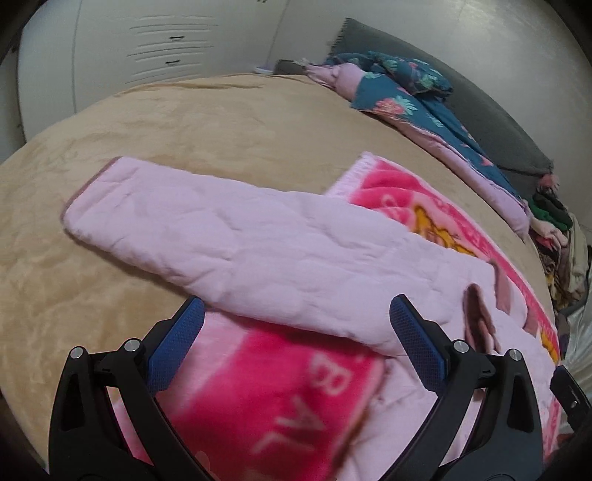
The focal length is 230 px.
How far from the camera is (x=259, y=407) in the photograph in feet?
0.453

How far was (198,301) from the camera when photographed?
0.106 metres

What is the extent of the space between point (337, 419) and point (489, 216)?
3.320 feet

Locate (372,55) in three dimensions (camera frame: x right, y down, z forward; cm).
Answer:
(47.3, -110.9, 101.4)

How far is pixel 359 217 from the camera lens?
27.2 cm

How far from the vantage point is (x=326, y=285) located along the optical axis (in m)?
0.189

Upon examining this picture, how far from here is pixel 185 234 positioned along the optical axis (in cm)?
20.0

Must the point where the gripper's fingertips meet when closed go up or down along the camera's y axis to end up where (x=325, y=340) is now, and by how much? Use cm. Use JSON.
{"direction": "down", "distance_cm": 6.0}

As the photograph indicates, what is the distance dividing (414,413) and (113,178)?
0.433m

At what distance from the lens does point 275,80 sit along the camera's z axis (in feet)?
2.941

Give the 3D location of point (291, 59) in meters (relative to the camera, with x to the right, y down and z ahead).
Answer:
(-0.043, -1.830, 1.847)

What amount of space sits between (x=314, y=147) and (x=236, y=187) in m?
0.286

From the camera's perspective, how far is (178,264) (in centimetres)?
17.9

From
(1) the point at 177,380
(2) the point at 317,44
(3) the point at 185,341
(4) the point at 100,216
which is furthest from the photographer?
(2) the point at 317,44

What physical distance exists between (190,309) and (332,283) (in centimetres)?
12.5

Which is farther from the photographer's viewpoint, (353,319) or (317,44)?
(317,44)

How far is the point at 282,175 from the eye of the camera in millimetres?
375

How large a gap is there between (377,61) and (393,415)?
153.5cm

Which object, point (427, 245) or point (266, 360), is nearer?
point (266, 360)

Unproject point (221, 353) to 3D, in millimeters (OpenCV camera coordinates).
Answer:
(-61, 97, 162)

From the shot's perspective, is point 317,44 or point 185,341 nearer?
point 185,341

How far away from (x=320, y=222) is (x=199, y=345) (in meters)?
0.177

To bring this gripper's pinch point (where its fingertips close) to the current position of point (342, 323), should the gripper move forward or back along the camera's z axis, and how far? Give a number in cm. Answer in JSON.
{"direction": "forward", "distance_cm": 3.7}

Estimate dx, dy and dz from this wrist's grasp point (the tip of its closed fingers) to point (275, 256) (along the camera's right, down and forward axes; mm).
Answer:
(-18, -16, 71)

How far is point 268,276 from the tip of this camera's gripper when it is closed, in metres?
0.060

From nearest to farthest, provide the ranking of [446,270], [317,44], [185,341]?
[185,341] < [446,270] < [317,44]

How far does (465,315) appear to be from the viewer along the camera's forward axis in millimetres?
227
